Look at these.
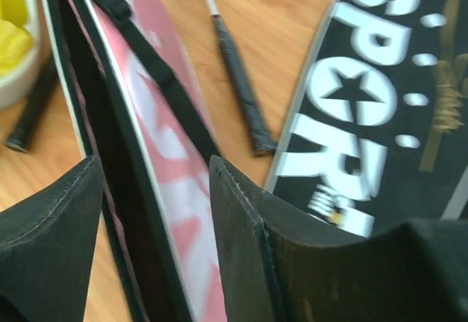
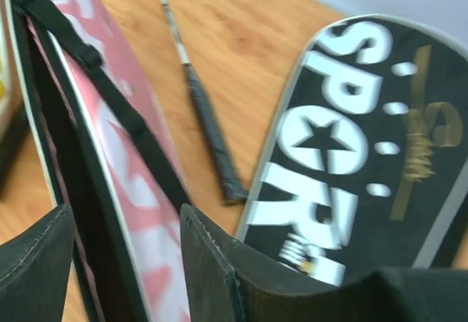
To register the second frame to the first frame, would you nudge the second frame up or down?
up

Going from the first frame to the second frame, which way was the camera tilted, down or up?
up

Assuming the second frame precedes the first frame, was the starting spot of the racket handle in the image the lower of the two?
yes

